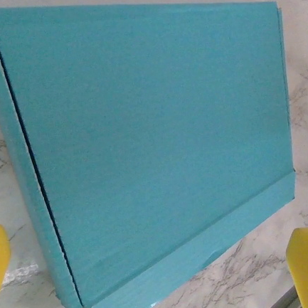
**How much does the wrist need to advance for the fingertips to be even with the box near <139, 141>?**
0.05 meters

